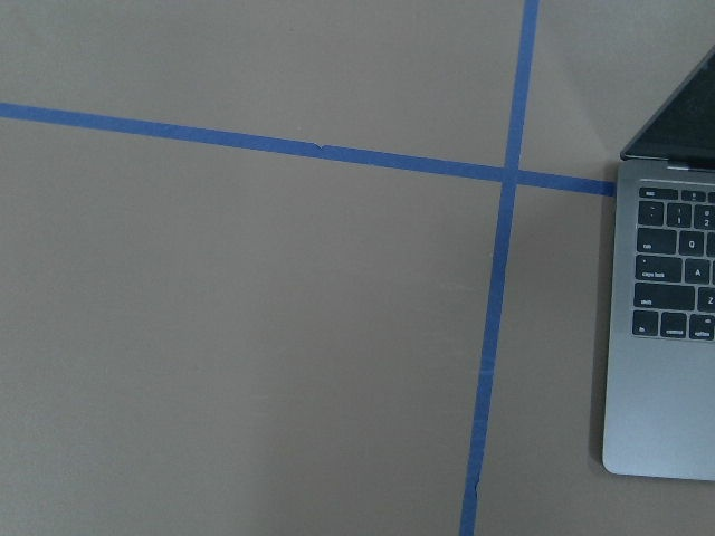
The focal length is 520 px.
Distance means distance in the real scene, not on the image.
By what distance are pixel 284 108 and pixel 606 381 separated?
0.293 metres

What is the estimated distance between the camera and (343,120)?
36.3 centimetres

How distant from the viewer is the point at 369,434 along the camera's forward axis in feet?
1.177

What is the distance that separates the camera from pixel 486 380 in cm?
36.0

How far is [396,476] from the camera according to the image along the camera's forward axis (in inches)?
14.11

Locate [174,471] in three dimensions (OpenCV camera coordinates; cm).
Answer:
(-12.6, 13.9, 35.7)

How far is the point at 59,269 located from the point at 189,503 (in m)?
0.185

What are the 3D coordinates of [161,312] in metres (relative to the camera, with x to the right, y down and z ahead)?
(-0.136, 0.029, 0.359)

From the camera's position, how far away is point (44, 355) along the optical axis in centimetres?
35.8

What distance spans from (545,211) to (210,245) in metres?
0.235

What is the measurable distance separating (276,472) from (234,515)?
4.1 cm

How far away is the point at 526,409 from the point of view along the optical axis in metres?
0.360

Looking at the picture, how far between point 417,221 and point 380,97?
0.298 feet

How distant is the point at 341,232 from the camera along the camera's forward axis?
36.1cm

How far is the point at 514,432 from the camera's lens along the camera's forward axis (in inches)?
14.15

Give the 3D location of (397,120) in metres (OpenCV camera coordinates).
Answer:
(0.028, -0.105, 0.363)

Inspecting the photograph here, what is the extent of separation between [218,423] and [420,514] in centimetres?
15.3

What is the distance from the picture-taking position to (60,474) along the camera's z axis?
0.357 m
